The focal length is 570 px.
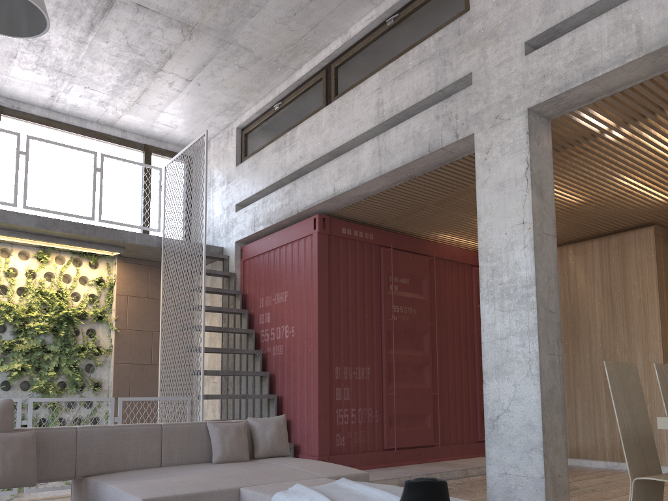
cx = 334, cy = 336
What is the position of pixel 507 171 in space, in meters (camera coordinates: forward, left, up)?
(4.64, -1.41, 1.34)

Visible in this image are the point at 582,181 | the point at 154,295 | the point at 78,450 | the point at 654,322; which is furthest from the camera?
the point at 154,295

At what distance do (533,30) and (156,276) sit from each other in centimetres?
622

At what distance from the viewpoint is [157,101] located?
800cm

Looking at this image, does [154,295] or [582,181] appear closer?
[582,181]

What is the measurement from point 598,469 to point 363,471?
16.1 feet

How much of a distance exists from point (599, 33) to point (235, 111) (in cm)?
548

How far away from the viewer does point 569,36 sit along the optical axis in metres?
4.28

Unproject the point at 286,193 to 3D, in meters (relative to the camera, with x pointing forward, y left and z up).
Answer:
(7.29, 0.60, 1.83)

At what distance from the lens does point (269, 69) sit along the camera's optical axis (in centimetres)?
724

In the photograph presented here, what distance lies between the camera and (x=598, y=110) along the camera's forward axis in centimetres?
458

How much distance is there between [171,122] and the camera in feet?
28.2

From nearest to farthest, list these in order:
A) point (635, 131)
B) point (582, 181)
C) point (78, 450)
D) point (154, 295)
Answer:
point (78, 450) → point (635, 131) → point (582, 181) → point (154, 295)

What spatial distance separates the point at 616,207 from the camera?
6953 millimetres

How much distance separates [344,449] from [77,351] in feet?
13.4

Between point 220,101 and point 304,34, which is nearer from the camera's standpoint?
point 304,34

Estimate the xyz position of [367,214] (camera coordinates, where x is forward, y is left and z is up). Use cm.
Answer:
(713, -42, 153)

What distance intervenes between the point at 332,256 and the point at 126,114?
3996 millimetres

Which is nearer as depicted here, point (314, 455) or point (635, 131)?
point (635, 131)

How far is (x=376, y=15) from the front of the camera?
240 inches

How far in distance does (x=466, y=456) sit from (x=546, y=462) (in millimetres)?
4019

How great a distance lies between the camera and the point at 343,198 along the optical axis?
6553 millimetres

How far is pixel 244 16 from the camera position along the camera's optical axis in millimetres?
6235
